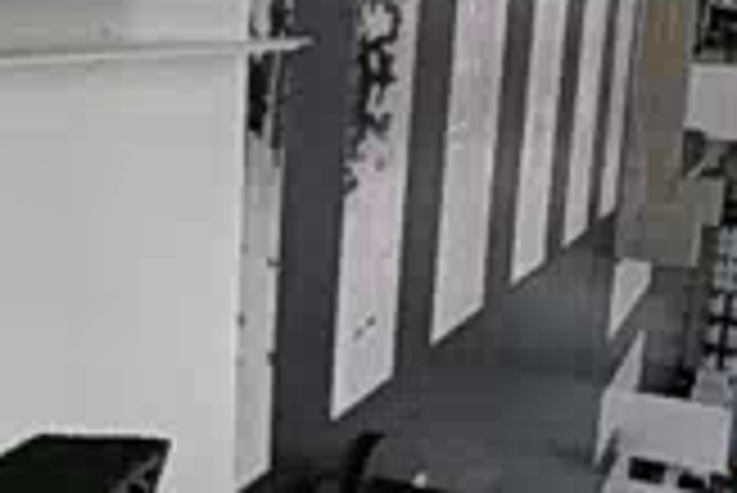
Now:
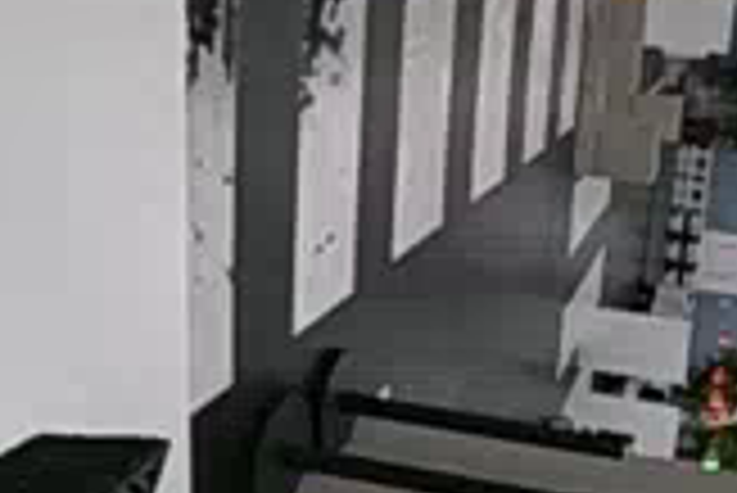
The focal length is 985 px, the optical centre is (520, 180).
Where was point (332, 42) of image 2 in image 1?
[377, 127]
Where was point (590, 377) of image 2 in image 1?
[627, 464]
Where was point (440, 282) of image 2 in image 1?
[479, 366]
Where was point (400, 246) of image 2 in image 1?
[439, 329]
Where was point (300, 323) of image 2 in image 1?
[338, 406]
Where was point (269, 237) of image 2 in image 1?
[309, 320]
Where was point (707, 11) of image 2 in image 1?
out of view
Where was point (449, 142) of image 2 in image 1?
[491, 225]
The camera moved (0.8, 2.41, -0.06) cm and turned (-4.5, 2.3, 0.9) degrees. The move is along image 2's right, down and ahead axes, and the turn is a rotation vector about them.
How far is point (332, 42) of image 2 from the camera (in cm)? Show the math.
In image 1: (377, 127)
Lens distortion: small
Corrected for the turn = (377, 127) rotated by (4.5, -2.3, -0.9) degrees = (334, 51)
Shift in y = 51 − 42 = 9 px, too small to triangulate
Estimated depth ≈ 266.7 cm
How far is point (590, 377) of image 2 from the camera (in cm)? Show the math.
In image 1: (627, 464)
Lens distortion: small
Corrected for the turn = (627, 464) rotated by (4.5, -2.3, -0.9) degrees = (589, 380)
Shift in y = 380 − 377 = 3 px, too small to triangulate
Estimated depth ≈ 779.6 cm
